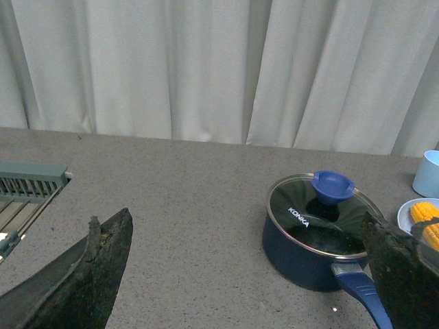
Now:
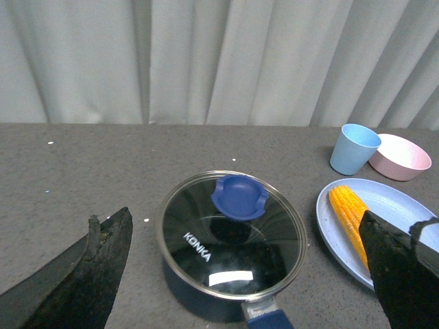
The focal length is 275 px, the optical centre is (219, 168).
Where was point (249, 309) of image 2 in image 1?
[338, 267]
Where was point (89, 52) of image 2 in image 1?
[211, 87]
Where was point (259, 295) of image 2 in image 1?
[346, 257]
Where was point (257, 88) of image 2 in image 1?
[341, 119]
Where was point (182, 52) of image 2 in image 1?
[280, 88]
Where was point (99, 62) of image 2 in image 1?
[217, 94]
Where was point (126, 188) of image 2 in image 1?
[231, 188]
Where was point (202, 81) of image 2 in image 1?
[293, 111]
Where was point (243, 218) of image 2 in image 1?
[336, 197]
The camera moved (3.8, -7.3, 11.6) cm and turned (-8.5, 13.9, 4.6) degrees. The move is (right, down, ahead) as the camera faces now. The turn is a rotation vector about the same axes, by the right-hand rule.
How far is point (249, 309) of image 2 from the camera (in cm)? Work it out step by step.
In image 1: (338, 267)
Lens distortion: small
With the camera's turn undone = (338, 267) rotated by (8.5, -13.9, -4.6) degrees = (267, 211)
Parallax in y = 211 - 309 = -98 px
Pixels from centre = 211 - 168 = 43 px
Depth = (focal length × move down - pixels from centre × move ahead) / parallax = (275 × (-7.3) - 43 × 11.6) / (-98) = (-2007.5 - 498.8) / (-98) = -2506.3 / (-98) = 25.6 cm
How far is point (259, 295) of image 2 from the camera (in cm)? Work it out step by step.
In image 1: (346, 257)
Lens distortion: small
With the camera's turn undone = (346, 257) rotated by (8.5, -13.9, -4.6) degrees = (274, 202)
Parallax in y = 202 - 295 = -93 px
Pixels from centre = 202 - 168 = 34 px
Depth = (focal length × move down - pixels from centre × move ahead) / parallax = (275 × (-7.3) - 34 × 11.6) / (-93) = (-2007.5 - 394.4) / (-93) = -2401.9 / (-93) = 25.8 cm
